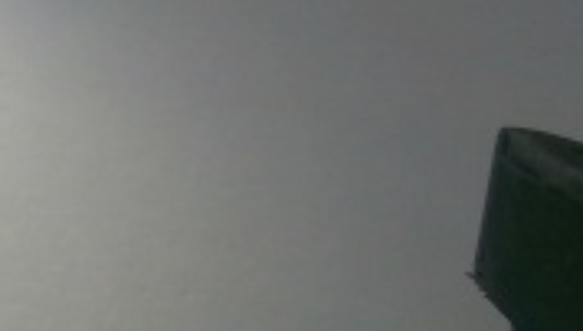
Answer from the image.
> Point column 60, row 116 is further than point column 564, row 221 by how much, in inches?
That's about 4.5 inches.
> Compute the depth of point column 34, row 299 in camera coordinates. In inches, please.
Roughly 6.7 inches.
> I need to know: is point column 283, row 306 over 3 inches from the camera? (yes/no)
Yes.
> Please tell me the depth of point column 325, row 155 as seen from the camera. In inches, please.
Roughly 8.0 inches from the viewpoint.
